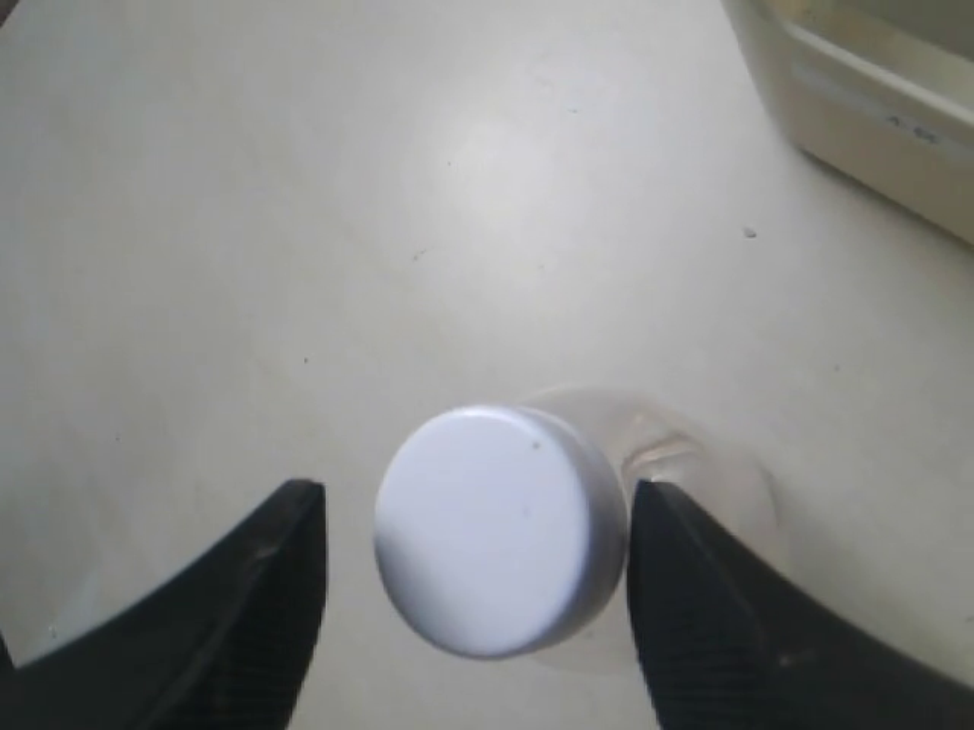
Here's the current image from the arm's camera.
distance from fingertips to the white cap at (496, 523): 1.1 centimetres.
